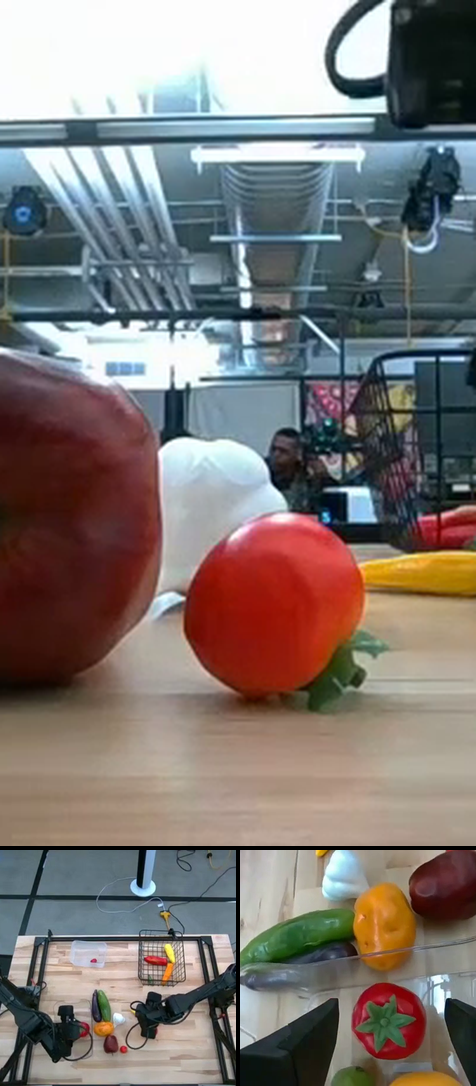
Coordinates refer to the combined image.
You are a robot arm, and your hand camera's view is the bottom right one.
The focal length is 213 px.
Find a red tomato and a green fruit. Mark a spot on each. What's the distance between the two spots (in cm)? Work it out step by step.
Red tomato: pixel (387, 1021), depth ≈ 17.2 cm
Green fruit: pixel (353, 1075), depth ≈ 19.7 cm
Offset across the image ≈ 6.5 cm
Depth offset = 19.7 - 17.2 = 2.5 cm
Total distance = √(offset across the image² + depth offset²) = √(6.5² + 2.5²) = 7.0 cm
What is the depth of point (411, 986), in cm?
24.0
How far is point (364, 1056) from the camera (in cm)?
23.5
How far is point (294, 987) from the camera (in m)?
0.27
